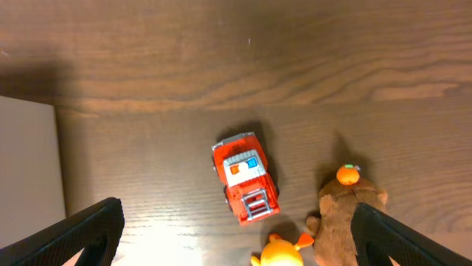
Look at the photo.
<question>Suppose an object were set at the exact midpoint of the brown plush toy and the red toy truck. Would it show up right of the brown plush toy in the image?</question>
<answer>no</answer>
<question>Would the brown plush toy have to move leftward in the picture to reach its centre?</question>
<answer>yes</answer>
